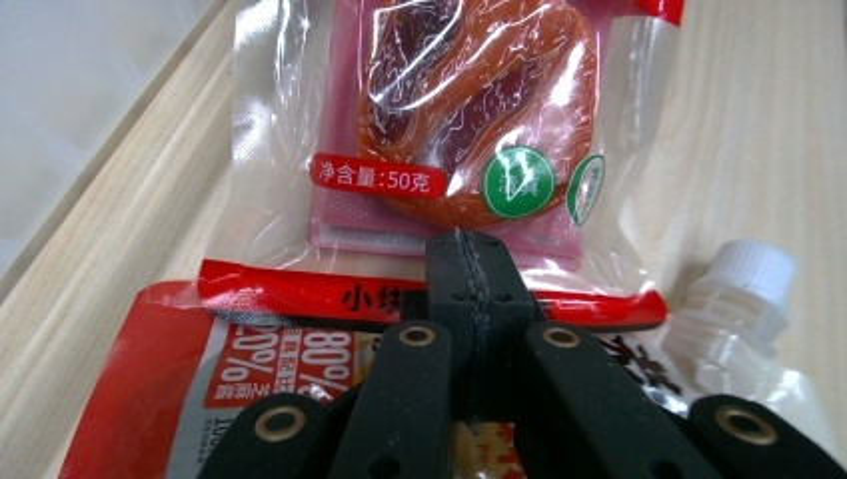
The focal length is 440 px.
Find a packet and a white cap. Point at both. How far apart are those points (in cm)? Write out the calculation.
Packet: pixel (436, 114), depth ≈ 8.8 cm
White cap: pixel (752, 266), depth ≈ 11.1 cm
Offset across the image ≈ 8.8 cm
Depth offset = 11.1 - 8.8 = 2.3 cm
Distance = sqrt(offset across the image^2 + depth offset^2) = sqrt(8.8^2 + 2.3^2) = 9.1 cm
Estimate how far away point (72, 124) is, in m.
0.102
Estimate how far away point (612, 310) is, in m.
0.096
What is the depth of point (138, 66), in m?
0.115
